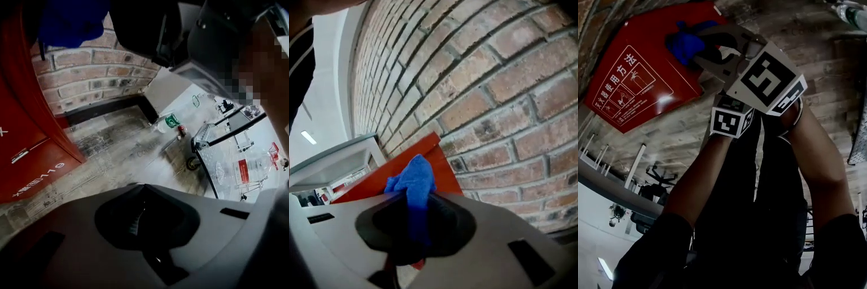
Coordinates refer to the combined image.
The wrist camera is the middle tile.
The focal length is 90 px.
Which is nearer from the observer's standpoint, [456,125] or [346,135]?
[456,125]

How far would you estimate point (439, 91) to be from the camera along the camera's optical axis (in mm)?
198

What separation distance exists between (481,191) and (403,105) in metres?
0.361

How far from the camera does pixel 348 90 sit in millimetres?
606

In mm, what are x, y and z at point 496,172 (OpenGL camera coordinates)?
(147, -64, -191)

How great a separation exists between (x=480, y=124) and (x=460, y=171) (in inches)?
5.39

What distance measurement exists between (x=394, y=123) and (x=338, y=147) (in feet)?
1.203

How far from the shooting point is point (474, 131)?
19.2cm

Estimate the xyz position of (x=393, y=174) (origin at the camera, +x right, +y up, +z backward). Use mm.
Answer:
(-55, -42, -112)

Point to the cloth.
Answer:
(413, 181)

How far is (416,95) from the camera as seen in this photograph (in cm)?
23.7

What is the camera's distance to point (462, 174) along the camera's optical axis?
248mm

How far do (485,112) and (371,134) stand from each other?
0.584 metres

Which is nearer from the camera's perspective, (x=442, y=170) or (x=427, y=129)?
(x=442, y=170)

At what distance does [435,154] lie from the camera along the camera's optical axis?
0.576 feet

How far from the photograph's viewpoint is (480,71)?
136mm

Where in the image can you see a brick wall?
[505,87]

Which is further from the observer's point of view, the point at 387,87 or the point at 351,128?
the point at 351,128

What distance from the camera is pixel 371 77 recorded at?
1.088 feet
